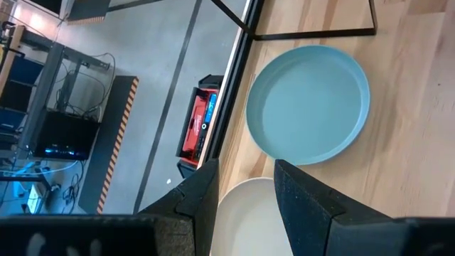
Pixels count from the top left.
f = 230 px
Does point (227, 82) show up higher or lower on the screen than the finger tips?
higher
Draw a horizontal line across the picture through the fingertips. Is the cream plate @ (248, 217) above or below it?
below
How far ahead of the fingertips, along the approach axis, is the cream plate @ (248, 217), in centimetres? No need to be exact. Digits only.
21
